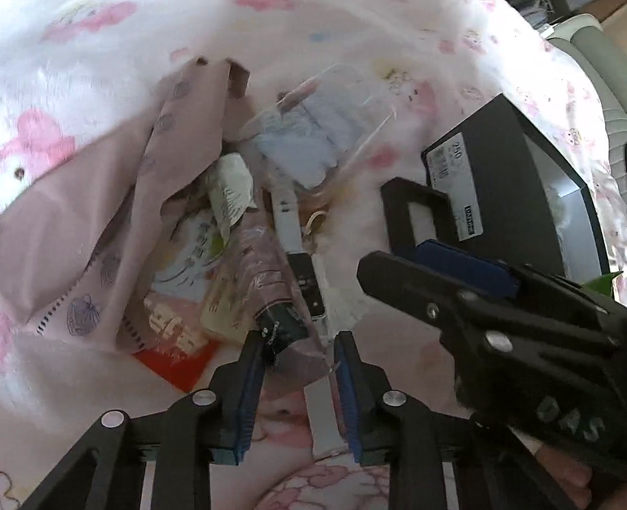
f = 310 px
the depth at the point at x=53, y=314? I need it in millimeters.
Approximately 104 mm.
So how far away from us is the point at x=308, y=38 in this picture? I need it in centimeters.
Depth: 24 cm.
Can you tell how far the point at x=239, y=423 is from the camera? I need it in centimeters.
It's roughly 7 cm from the lens.
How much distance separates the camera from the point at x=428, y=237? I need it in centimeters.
Roughly 24 cm.
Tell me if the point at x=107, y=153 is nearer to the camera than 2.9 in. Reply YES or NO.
NO.
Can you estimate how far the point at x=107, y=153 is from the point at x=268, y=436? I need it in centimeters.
They're about 18 cm apart.
